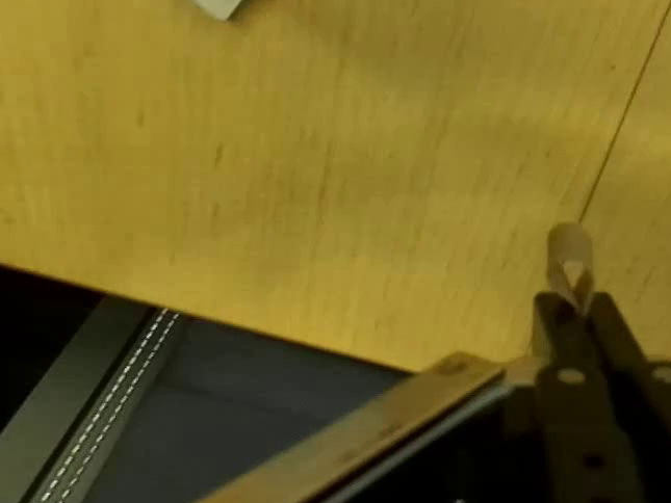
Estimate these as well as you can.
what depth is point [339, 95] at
29.8 centimeters
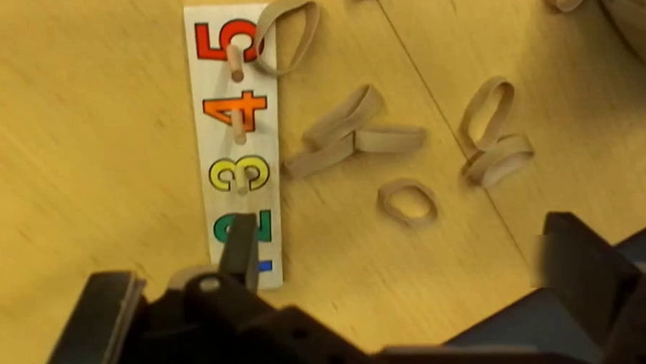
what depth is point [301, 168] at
37.0 centimeters
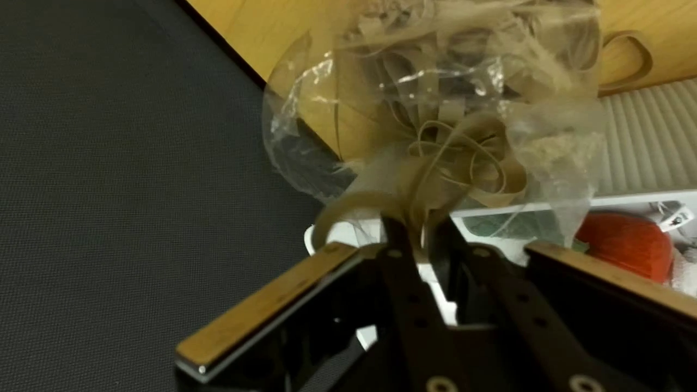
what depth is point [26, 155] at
34.4 centimeters
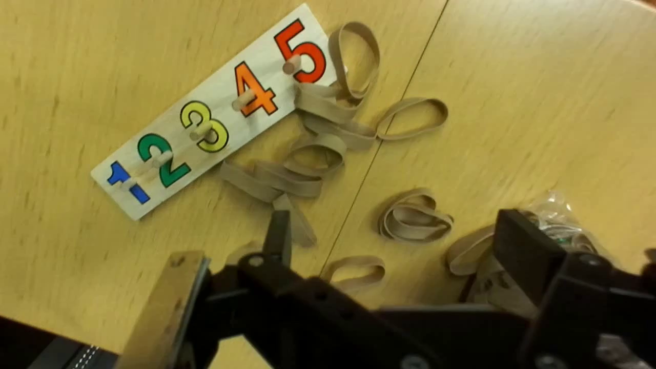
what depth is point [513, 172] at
29.2 centimeters
